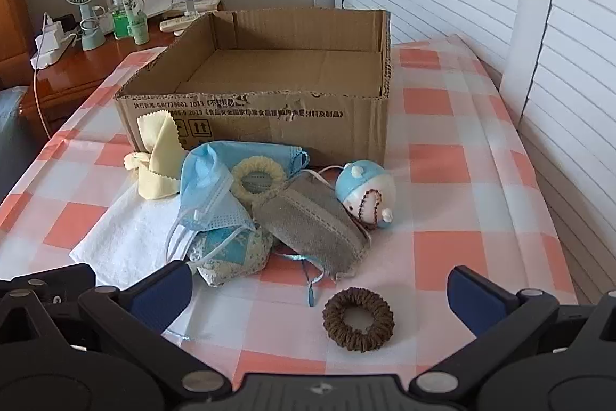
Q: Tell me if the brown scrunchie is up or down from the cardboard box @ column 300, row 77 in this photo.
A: down
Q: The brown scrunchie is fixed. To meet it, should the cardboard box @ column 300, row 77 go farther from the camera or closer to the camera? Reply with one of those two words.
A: closer
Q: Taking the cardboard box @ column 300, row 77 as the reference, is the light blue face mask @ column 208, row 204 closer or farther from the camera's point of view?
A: closer
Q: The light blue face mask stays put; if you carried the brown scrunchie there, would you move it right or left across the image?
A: left
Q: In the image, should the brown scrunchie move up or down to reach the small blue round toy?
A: up
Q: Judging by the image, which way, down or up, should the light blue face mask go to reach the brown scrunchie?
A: down
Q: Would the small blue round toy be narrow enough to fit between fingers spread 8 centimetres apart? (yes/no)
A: yes
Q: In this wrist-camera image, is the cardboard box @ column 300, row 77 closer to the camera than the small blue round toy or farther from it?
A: farther
